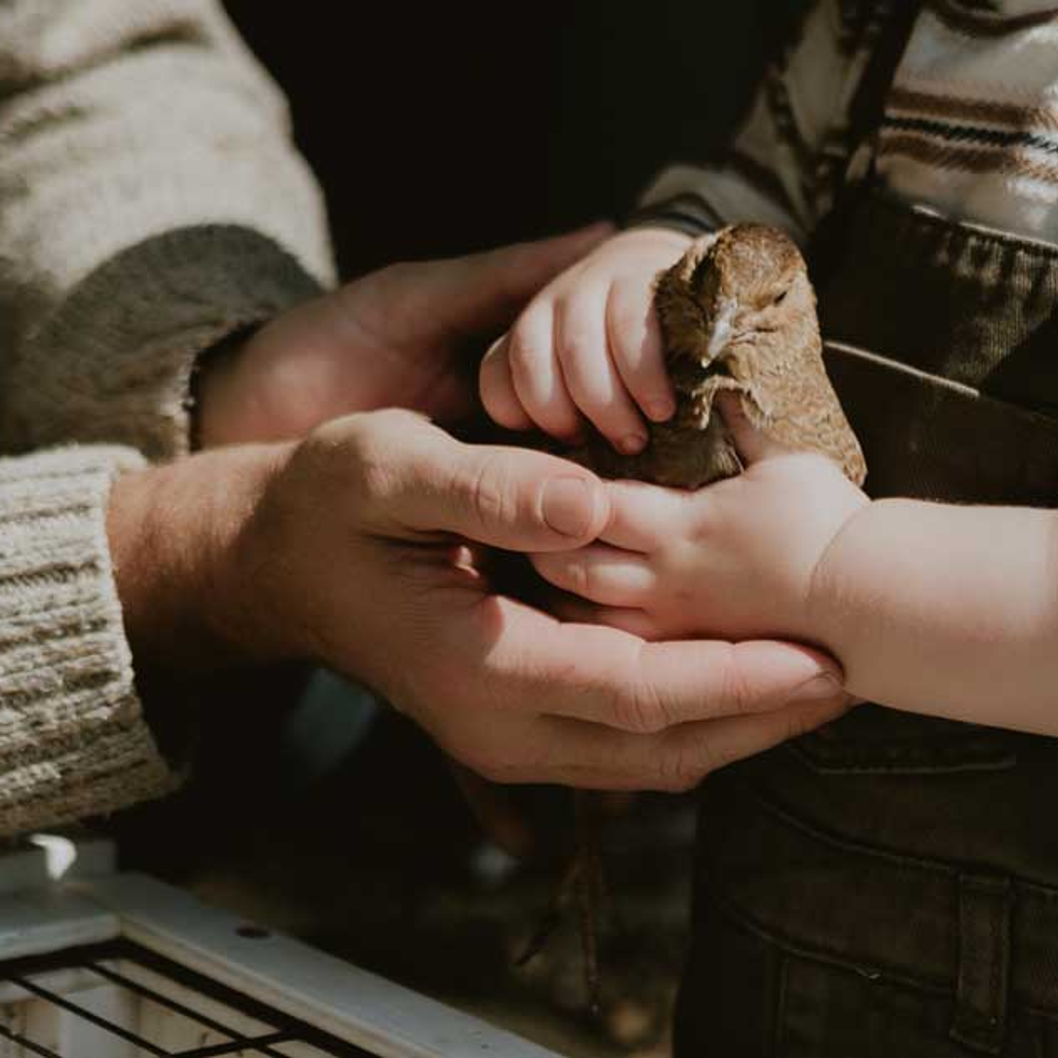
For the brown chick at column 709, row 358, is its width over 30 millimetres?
yes

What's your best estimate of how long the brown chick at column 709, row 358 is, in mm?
205 millimetres

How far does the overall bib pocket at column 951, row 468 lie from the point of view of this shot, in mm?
695 millimetres

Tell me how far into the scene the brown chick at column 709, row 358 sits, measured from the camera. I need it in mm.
675 millimetres

